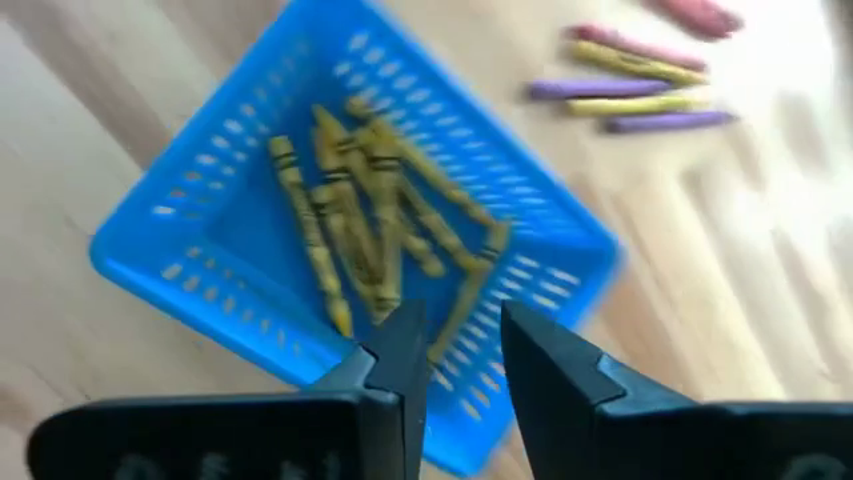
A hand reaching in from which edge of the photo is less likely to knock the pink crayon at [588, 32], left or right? left
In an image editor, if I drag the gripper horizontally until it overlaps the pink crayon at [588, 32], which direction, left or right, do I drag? right
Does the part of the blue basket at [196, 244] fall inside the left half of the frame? yes
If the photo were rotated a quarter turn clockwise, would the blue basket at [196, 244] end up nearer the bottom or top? top
